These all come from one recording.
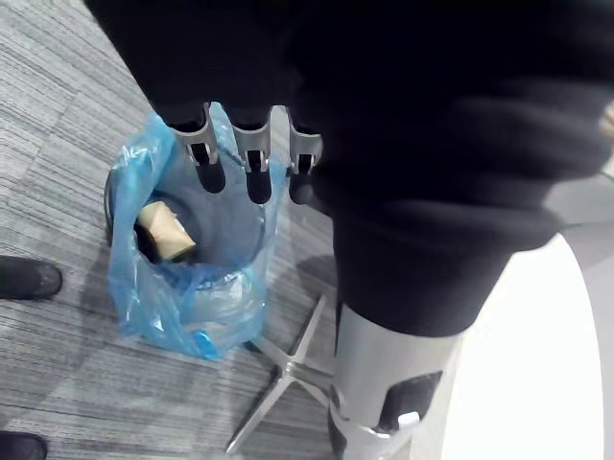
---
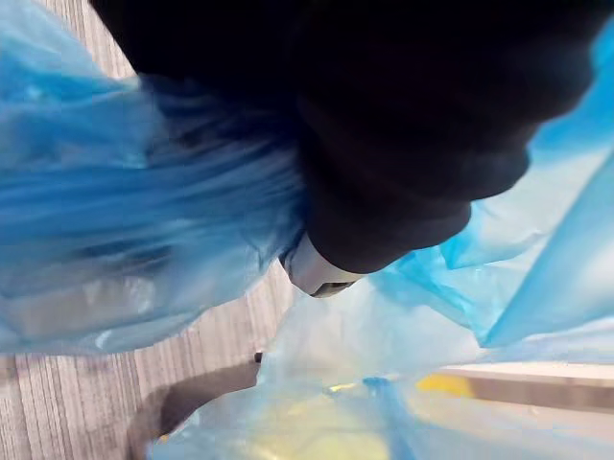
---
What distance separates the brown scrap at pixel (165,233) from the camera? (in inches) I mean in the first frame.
20.8 in.
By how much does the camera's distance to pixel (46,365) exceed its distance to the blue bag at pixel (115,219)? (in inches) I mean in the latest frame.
15.3 in.
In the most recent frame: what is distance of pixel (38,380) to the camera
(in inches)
18.7 in.
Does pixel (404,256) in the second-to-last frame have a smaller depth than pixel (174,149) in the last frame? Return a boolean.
True
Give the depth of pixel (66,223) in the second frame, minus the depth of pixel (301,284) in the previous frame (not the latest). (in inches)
-27.5 in.
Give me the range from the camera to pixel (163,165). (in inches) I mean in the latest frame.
3.8 in.
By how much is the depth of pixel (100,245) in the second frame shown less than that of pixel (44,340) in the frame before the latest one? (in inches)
14.6 in.
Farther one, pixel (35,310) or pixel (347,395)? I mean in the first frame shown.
Pixel (35,310).
